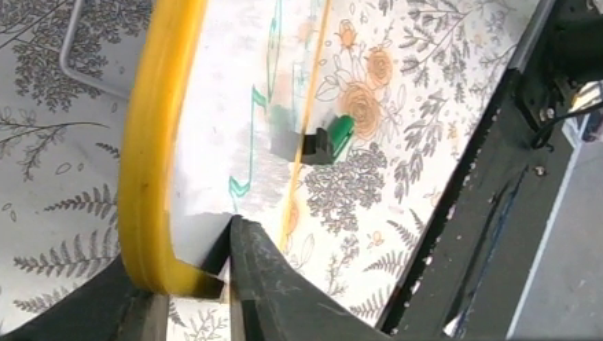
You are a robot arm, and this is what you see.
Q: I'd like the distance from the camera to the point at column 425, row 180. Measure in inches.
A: 19.0
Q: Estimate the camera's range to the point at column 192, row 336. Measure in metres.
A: 0.328
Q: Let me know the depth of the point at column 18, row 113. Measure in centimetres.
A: 27.0
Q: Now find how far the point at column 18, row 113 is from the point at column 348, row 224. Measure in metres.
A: 0.234
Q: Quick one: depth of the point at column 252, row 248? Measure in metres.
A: 0.118
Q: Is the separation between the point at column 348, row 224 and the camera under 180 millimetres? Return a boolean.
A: false
